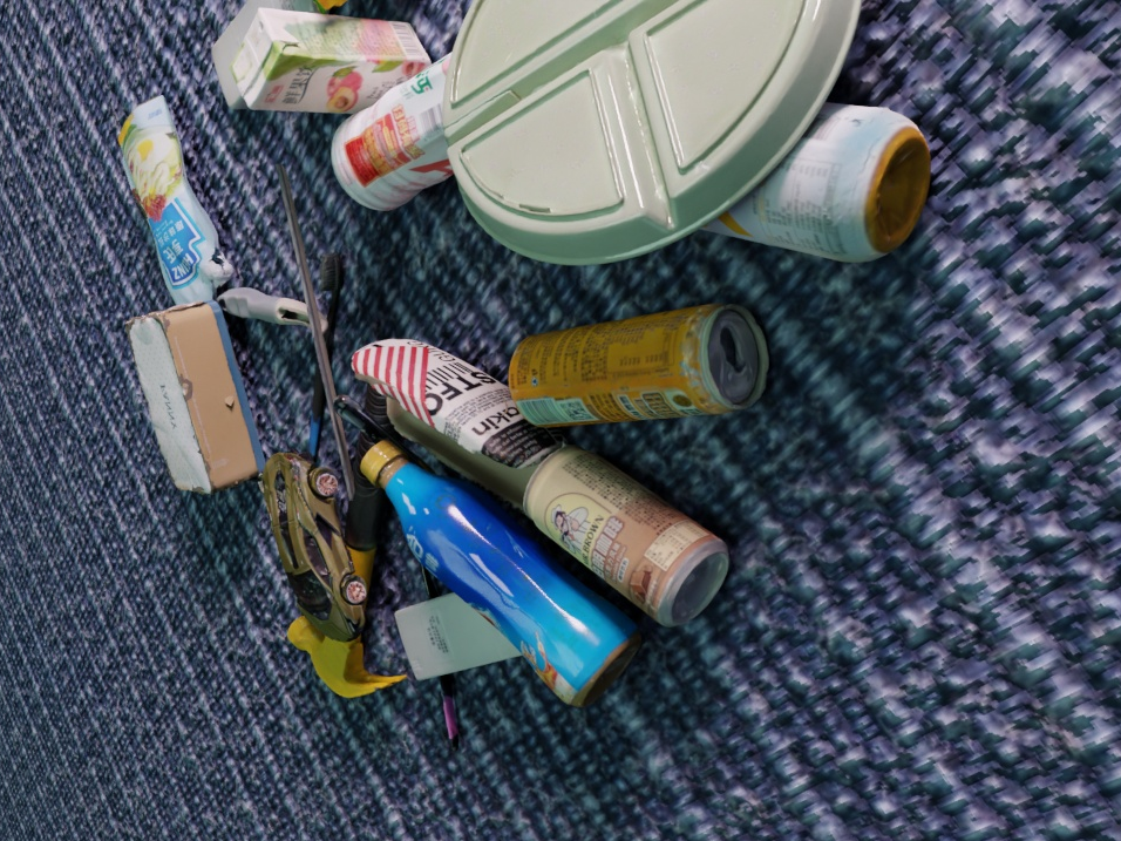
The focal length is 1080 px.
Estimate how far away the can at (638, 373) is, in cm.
60.4
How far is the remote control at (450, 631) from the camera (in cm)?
76.8
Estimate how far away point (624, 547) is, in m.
0.600
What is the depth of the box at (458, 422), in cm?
71.2
